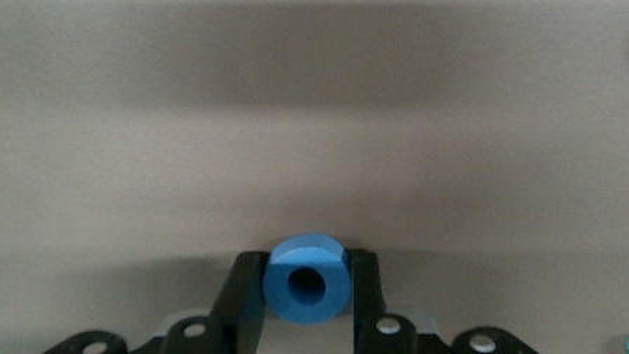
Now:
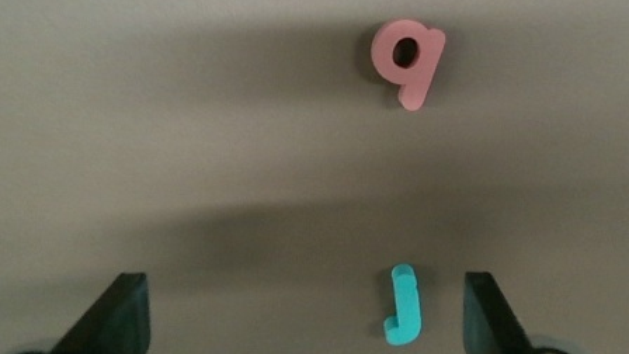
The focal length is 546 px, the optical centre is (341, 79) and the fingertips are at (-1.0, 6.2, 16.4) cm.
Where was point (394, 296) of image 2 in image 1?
out of view
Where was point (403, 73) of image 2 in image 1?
out of view
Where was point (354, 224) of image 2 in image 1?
[591, 274]
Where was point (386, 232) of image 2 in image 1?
out of view
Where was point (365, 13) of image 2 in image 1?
out of view
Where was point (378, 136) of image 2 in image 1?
out of view
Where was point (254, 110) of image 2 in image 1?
[482, 110]
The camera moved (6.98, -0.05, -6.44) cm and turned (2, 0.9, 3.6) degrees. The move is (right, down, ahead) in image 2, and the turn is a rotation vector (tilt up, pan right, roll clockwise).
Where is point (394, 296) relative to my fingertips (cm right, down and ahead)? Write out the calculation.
Same point in image 1: out of view, so can't triangulate
Depth ≈ 23.2 cm
Right of the camera = (x - centre x) × depth / focal length = (394 - 341) × 23.2 / 546 = 2.3 cm
Down from the camera = (y - centre y) × depth / focal length = (296 - 79) × 23.2 / 546 = 9.2 cm
From the fingertips = (right, down, depth) - fingertips = (2.3, 9.2, 23.2) - (-1.0, 6.2, 16.4) = (3.3, 3.0, 6.8) cm
Would closing now pinch that exact spot? no
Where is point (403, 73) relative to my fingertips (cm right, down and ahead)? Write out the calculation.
Same point in image 1: out of view, so can't triangulate
Depth ≈ 20.5 cm
Right of the camera = (x - centre x) × depth / focal length = (403 - 341) × 20.5 / 546 = 2.3 cm
Down from the camera = (y - centre y) × depth / focal length = (73 - 79) × 20.5 / 546 = -0.2 cm
From the fingertips = (right, down, depth) - fingertips = (2.3, -0.2, 20.5) - (-1.0, 6.2, 16.4) = (3.3, -6.4, 4.1) cm
Would closing now pinch that exact spot? no
